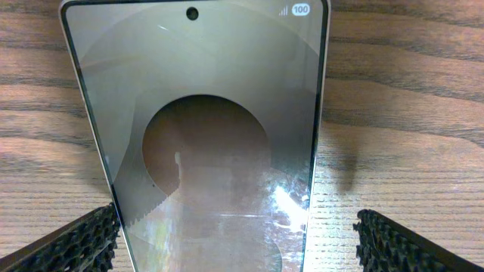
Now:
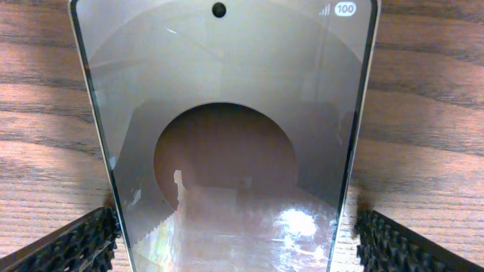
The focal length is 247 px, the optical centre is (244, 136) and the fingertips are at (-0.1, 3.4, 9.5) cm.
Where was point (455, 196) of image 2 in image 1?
[414, 171]
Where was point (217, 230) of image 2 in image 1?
[204, 211]
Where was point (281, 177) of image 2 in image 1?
[257, 159]
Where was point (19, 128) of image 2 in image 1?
[18, 125]
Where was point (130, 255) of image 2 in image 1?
[126, 238]
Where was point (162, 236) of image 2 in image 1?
[157, 218]
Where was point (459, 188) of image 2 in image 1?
[416, 164]
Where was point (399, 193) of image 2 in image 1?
[365, 171]
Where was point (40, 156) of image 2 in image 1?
[38, 150]
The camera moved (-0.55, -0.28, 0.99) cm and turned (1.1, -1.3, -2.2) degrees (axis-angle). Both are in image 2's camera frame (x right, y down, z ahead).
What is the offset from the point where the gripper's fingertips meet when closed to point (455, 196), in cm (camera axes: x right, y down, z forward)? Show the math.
In image 1: (414, 171)
Lens distortion: small
Corrected for the turn = (414, 171) rotated by (-1.1, 1.3, 2.2) degrees = (421, 183)
Disparity in x = 421 − 455 = -34 px
Pixels from centre = 421 − 244 = 177 px
Depth = (focal length × move right − pixels from centre × move ahead) ÷ disparity = (247 × (-0.55) − 177 × 0.99) ÷ (-34) = (-135.85 − 175.23) ÷ (-34) = -311.08 ÷ (-34) = 9.1 cm
Right of the camera ≈ 8.0 cm
Down from the camera ≈ 2.2 cm
From the fingertips = (right, down, depth) − fingertips = (8.0, 2.2, 9.1) − (-0.1, 3.4, 9.5) = (8.1, -1.2, -0.4) cm
Would the fingertips close on that exact spot? no
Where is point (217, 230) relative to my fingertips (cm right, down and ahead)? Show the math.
In image 1: (204, 211)
Lens distortion: small
Corrected for the turn = (204, 211) rotated by (-1.1, 1.3, 2.2) degrees = (207, 214)
Disparity in y = 214 − 230 = -16 px
Pixels from centre = 214 − 136 = 78 px
Depth = (focal length × move down − pixels from centre × move ahead) ÷ disparity = (247 × (-0.28) − 78 × 0.99) ÷ (-16) = (-69.16 − 77.22) ÷ (-16) = -146.38 ÷ (-16) = 9.1 cm
Right of the camera = (x − centre x) × depth ÷ focal length = (217 − 244) × 9.1 ÷ 247 = -1.0 cm
Down from the camera = (y − centre y) × depth ÷ focal length = (230 − 136) × 9.1 ÷ 247 = 3.5 cm
From the fingertips = (right, down, depth) − fingertips = (-1.0, 3.5, 9.1) − (-0.1, 3.4, 9.5) = (-0.9, 0.1, -0.4) cm
Would the fingertips close on that exact spot? yes
